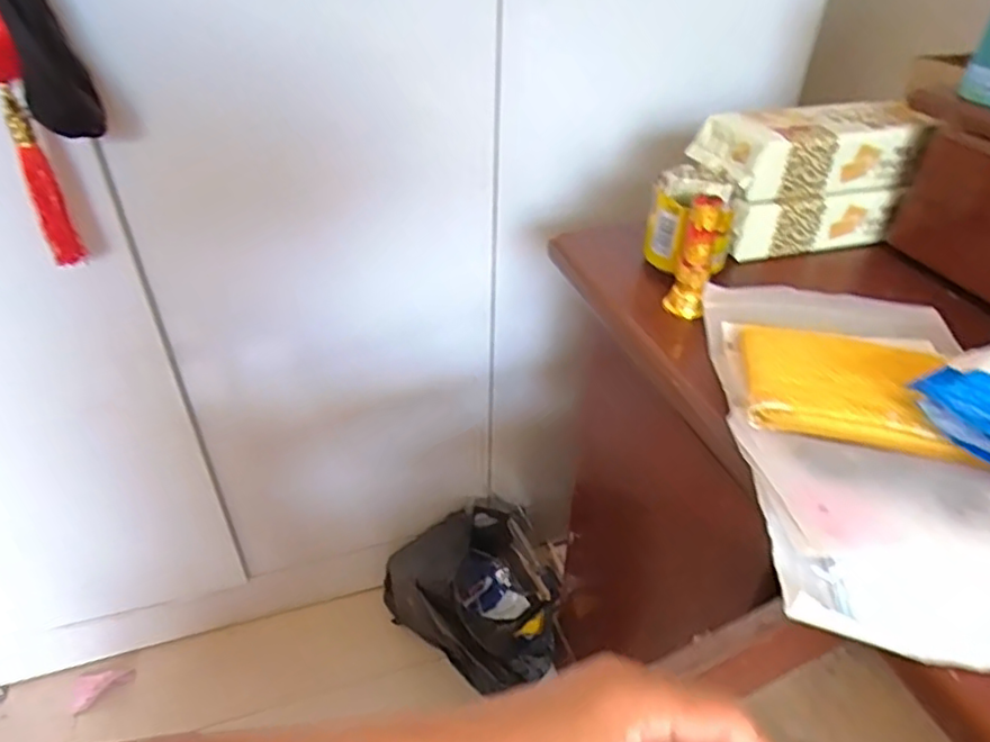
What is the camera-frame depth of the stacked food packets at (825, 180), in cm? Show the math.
Edge pixels: (686, 147), (933, 125)
Actual span across the view: about 21.4 cm
Apparent span = sqrt((933 - 686)^2 + (147 - 125)^2) = 248 px
Focal length: about 660 px
Distance from the camera = focal length * actual span / apparent span = 660 * 21.4 / 248 = 57.0 cm
